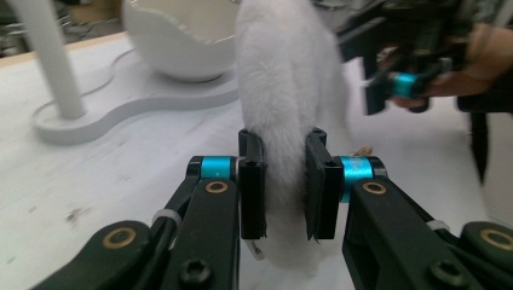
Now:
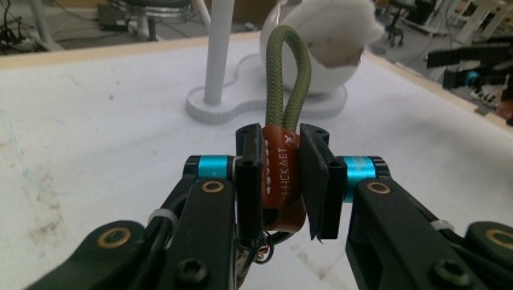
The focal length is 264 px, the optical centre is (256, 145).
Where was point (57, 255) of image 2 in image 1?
out of view
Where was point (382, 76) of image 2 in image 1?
hidden
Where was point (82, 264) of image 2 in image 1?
on the gripper
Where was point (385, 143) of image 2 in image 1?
hidden
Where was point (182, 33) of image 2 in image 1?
hidden
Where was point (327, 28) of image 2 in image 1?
out of view
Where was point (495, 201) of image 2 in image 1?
[415, 143]
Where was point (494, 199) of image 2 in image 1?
[413, 142]
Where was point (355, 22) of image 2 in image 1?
out of view
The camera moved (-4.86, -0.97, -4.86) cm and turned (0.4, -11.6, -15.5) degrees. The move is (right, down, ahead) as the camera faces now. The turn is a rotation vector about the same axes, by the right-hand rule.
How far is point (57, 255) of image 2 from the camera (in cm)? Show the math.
Match in image 1: out of view, so can't triangulate
Estimated depth ≈ 16.3 cm
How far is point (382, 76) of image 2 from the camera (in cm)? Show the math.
Match in image 1: hidden, so can't triangulate
Estimated depth ≈ 51.4 cm
